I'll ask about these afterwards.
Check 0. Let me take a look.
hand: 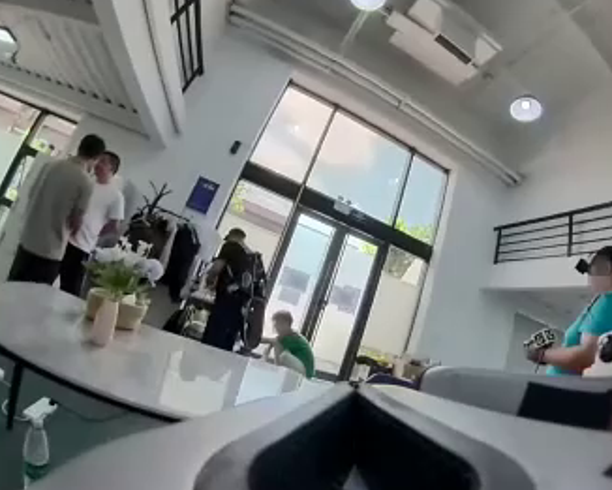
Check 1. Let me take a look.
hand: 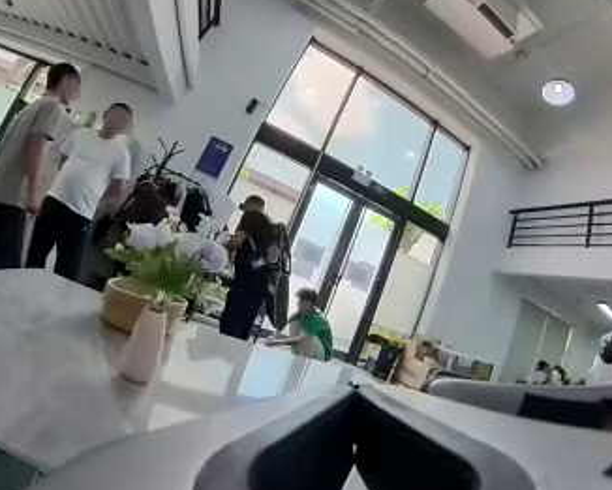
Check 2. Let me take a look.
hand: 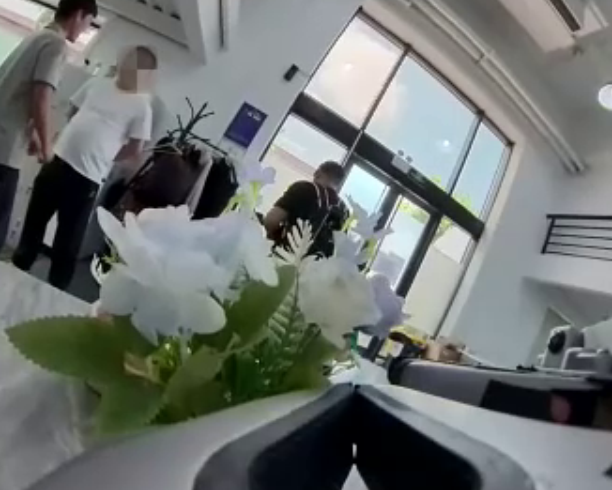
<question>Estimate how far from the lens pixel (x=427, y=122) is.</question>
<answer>384 cm</answer>
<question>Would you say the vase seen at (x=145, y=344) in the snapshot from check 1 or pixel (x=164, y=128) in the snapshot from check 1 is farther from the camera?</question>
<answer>pixel (x=164, y=128) in the snapshot from check 1</answer>
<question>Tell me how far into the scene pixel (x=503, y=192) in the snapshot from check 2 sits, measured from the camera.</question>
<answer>402 cm</answer>
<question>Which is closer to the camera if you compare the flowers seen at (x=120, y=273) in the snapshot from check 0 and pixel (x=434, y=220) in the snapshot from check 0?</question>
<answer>the flowers seen at (x=120, y=273) in the snapshot from check 0</answer>
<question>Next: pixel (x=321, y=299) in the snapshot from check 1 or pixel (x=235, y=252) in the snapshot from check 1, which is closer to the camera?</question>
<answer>pixel (x=235, y=252) in the snapshot from check 1</answer>
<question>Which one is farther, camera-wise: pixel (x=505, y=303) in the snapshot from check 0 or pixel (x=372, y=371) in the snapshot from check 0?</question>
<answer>pixel (x=505, y=303) in the snapshot from check 0</answer>
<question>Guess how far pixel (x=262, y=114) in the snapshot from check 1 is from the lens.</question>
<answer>358 cm</answer>
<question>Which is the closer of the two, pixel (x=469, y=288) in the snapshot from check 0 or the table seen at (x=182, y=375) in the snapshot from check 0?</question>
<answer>the table seen at (x=182, y=375) in the snapshot from check 0</answer>
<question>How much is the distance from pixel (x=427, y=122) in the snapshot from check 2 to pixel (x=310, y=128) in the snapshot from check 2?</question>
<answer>183 cm</answer>
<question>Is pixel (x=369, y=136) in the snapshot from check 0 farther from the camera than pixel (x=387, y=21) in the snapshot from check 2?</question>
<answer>yes</answer>
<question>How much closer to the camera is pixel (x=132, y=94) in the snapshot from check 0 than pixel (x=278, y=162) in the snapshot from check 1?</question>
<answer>133 cm</answer>
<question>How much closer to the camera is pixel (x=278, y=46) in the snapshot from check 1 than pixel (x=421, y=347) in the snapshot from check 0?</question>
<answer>64 cm</answer>
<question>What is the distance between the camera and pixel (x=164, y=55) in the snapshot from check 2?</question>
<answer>275 cm</answer>
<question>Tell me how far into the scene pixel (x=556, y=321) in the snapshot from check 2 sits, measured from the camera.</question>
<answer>451 cm</answer>
